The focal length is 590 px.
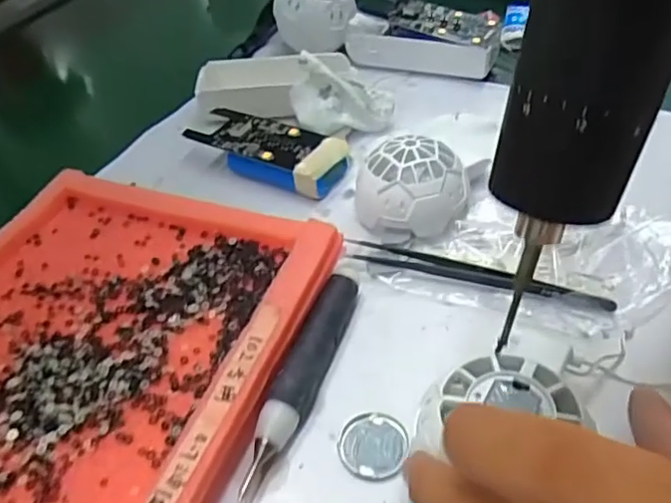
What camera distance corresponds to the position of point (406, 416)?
0.790ft

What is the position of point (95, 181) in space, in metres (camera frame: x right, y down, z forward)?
(-0.135, -0.039, 0.332)

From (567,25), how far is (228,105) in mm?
302

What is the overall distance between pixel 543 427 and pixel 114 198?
10.36 inches

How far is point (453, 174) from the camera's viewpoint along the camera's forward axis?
0.313m

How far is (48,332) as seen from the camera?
0.277m

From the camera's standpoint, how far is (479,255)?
0.308 metres

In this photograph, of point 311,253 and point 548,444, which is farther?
point 311,253

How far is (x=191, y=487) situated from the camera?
0.200m

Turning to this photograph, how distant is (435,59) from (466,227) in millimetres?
171

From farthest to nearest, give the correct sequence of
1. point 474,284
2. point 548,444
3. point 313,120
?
point 313,120 > point 474,284 > point 548,444

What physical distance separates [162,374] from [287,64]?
26.2 cm

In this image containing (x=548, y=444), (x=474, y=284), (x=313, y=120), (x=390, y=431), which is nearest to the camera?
(x=548, y=444)

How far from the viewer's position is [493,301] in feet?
0.924

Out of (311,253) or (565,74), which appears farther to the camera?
(311,253)

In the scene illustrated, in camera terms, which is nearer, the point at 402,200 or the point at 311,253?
the point at 311,253

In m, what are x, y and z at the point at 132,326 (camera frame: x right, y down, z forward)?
(-0.093, 0.034, 0.271)

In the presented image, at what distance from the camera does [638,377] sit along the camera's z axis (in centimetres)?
24.5

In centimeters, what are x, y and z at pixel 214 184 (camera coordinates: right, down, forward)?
(-7.5, -4.2, 37.0)

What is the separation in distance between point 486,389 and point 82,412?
16.2cm

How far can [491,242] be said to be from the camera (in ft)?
1.016

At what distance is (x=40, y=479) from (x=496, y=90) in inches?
14.39

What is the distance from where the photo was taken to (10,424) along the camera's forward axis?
0.240m
